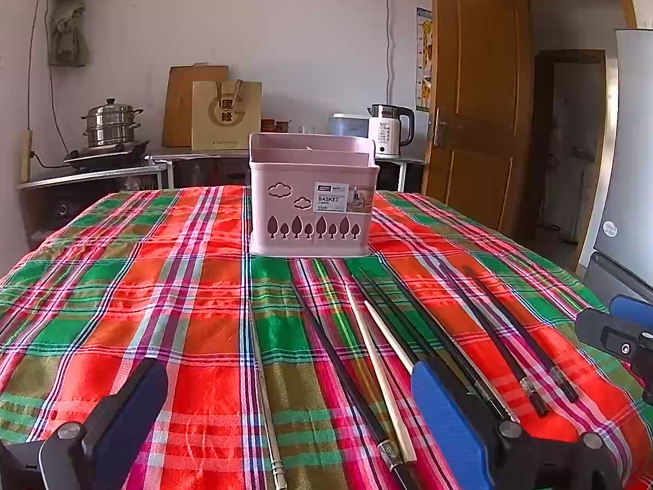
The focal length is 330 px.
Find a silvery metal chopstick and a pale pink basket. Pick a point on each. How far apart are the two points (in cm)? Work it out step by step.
Silvery metal chopstick: at (265, 403), depth ≈ 18.9 cm
Pale pink basket: at (311, 195), depth ≈ 36.1 cm
Difference across the image ≈ 16.7 cm
Depth difference = 36.1 − 18.9 = 17.2 cm
Straight-line distance = √(difference across the image² + depth difference²) = √(16.7² + 17.2²) = 24.0 cm
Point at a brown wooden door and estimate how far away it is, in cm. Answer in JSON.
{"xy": [472, 86], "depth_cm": 126.3}
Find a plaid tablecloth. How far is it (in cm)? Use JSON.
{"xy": [186, 300], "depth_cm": 28.8}
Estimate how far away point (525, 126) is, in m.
1.458
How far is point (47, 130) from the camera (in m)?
1.207
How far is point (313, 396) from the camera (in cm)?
19.6
